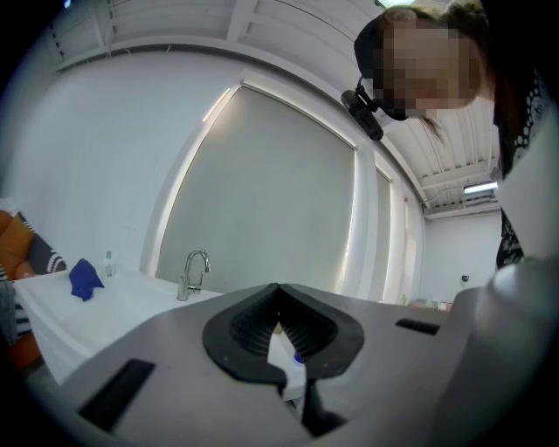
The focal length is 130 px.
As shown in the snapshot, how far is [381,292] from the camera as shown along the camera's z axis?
1.479 meters

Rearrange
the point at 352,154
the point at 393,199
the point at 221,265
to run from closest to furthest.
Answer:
the point at 221,265 → the point at 352,154 → the point at 393,199

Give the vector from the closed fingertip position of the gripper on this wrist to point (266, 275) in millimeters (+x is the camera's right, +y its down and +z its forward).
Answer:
(-81, 324, 776)

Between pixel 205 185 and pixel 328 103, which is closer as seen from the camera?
pixel 205 185

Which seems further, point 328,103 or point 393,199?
point 393,199

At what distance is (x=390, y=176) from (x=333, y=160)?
1475mm

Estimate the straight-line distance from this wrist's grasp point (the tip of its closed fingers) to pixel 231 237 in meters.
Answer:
0.770

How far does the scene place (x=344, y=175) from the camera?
134.8 centimetres

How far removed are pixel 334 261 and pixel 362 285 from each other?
0.380m

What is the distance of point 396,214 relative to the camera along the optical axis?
5.624 ft

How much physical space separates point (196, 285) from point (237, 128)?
1.107 metres

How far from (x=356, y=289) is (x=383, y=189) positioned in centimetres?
161.4

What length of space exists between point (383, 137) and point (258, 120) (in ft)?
5.448

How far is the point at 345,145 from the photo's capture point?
56.90 inches

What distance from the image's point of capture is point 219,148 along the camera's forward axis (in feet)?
2.748

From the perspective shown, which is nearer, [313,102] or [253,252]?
[253,252]

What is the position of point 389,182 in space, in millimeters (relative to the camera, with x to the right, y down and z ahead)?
(2009, -711, 1878)

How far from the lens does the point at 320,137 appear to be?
125.8 centimetres

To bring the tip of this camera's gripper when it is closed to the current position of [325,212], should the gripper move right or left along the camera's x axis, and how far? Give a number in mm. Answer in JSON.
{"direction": "right", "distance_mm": 432}

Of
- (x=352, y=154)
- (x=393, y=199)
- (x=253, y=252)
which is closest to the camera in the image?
(x=253, y=252)

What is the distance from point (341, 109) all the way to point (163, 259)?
2.296 m

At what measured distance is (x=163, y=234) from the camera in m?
0.651

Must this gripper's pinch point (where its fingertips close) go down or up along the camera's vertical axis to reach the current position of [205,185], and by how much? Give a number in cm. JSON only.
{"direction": "up", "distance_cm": 29.0}

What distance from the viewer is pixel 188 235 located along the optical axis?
2.335ft

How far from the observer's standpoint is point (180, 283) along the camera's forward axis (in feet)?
1.557

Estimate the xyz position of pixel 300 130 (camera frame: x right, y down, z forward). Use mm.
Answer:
(237, -916, 1157)

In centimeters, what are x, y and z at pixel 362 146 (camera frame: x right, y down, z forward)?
(114.3, -101.1, 143.7)
